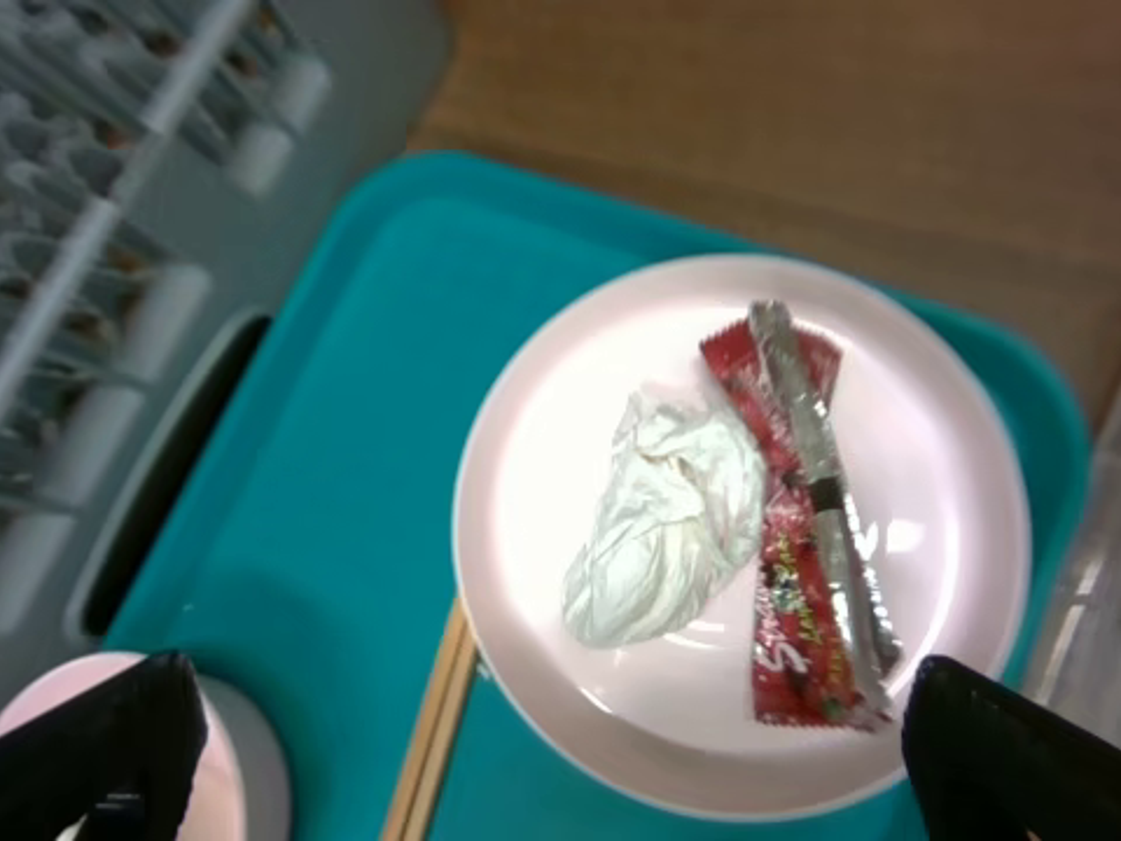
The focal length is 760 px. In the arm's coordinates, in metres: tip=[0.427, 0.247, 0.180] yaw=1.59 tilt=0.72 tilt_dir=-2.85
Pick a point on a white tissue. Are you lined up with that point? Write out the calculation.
White tissue: at (678, 529)
Spot straight below the gripper: (668, 646)
Gap right in the picture: about 0.006 m
Gap up in the picture: about 0.039 m
Picture right, in the arm's axes = (cos(yaw), sin(yaw)) = (cos(1.59), sin(1.59)) = (-0.019, 1.000)
Picture up, in the arm's axes = (-sin(yaw), cos(yaw)) = (-1.000, -0.019)
Move = gap right * picture right + gap up * picture up = 0.006 * (-0.019, 1.000) + 0.039 * (-1.000, -0.019) = (-0.039, 0.005) m
Goal = tip + move = (0.427, 0.247) + (-0.039, 0.005) = (0.388, 0.252) m
Distance to move = sqrt((-0.039)^2 + 0.005^2) = 0.039 m
Lined up (within 0.02 m)? 0.039 >= 0.02, so no
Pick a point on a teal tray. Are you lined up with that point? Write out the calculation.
Teal tray: at (293, 585)
Spot straight below the gripper: (668, 646)
Gap right in the picture: about -0.154 m
Gap up in the picture: about 0.022 m
Picture right, in the arm's axes = (cos(yaw), sin(yaw)) = (cos(1.59), sin(1.59)) = (-0.019, 1.000)
Picture up, in the arm's axes = (-sin(yaw), cos(yaw)) = (-1.000, -0.019)
Move = gap right * picture right + gap up * picture up = -0.154 * (-0.019, 1.000) + 0.022 * (-1.000, -0.019) = (-0.019, -0.154) m
Goal = tip + move = (0.427, 0.247) + (-0.019, -0.154) = (0.408, 0.093) m
Distance to move = sqrt((-0.019)^2 + (-0.154)^2) = 0.155 m
Lined up (within 0.02 m)? 0.155 >= 0.02, so no
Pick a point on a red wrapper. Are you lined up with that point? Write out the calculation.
Red wrapper: at (802, 666)
Spot straight below the gripper: (668, 646)
Gap right in the picture: about 0.044 m
Gap up in the picture: about -0.006 m
Picture right, in the arm's axes = (cos(yaw), sin(yaw)) = (cos(1.59), sin(1.59)) = (-0.019, 1.000)
Picture up, in the arm's axes = (-sin(yaw), cos(yaw)) = (-1.000, -0.019)
Move = gap right * picture right + gap up * picture up = 0.044 * (-0.019, 1.000) + (-0.006) * (-1.000, -0.019) = (0.005, 0.044) m
Goal = tip + move = (0.427, 0.247) + (0.005, 0.044) = (0.432, 0.291) m
Distance to move = sqrt(0.005^2 + 0.044^2) = 0.044 m
Lined up (within 0.02 m)? 0.044 >= 0.02, so no
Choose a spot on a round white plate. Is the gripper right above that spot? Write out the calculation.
Round white plate: at (641, 709)
Spot straight below the gripper: (668, 646)
Gap right in the picture: about -0.009 m
Gap up in the picture: about -0.021 m
Picture right, in the arm's axes = (cos(yaw), sin(yaw)) = (cos(1.59), sin(1.59)) = (-0.019, 1.000)
Picture up, in the arm's axes = (-sin(yaw), cos(yaw)) = (-1.000, -0.019)
Move = gap right * picture right + gap up * picture up = -0.009 * (-0.019, 1.000) + (-0.021) * (-1.000, -0.019) = (0.021, -0.009) m
Goal = tip + move = (0.427, 0.247) + (0.021, -0.009) = (0.448, 0.238) m
Distance to move = sqrt(0.021^2 + (-0.009)^2) = 0.023 m
Lined up (within 0.02 m)? 0.023 >= 0.02, so no
